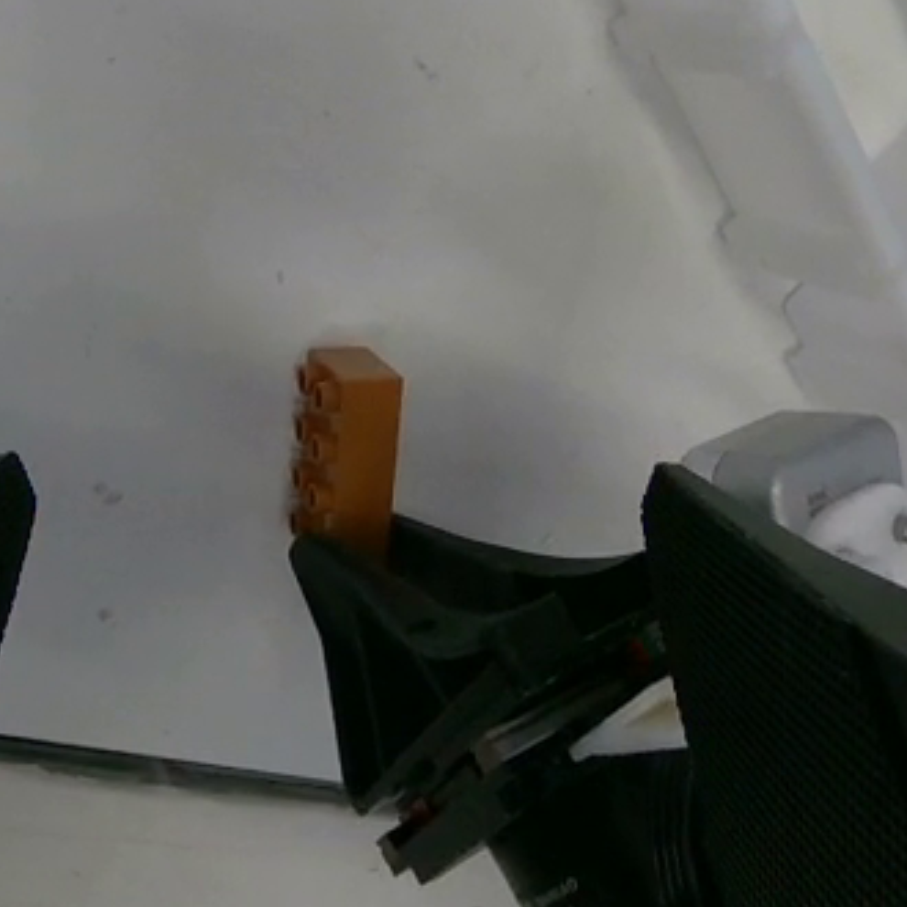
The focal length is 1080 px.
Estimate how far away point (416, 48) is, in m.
0.325
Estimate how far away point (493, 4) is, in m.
0.331
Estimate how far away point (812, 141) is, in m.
0.306
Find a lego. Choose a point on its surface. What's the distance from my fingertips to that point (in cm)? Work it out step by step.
Where the fingertips would meet: pixel (332, 475), depth ≈ 14.9 cm
Lego: pixel (353, 394), depth ≈ 31.4 cm
Forward = object depth - fingertip depth = 31.4 - 14.9 = 16.5 cm
Right of the fingertips ≈ -0.1 cm
Down from the fingertips ≈ -0.4 cm
Total distance = sqrt(forward^2 + right^2 + down^2) = sqrt(16.5^2 + (-0.1)^2 + (-0.4)^2) = 16.5 cm
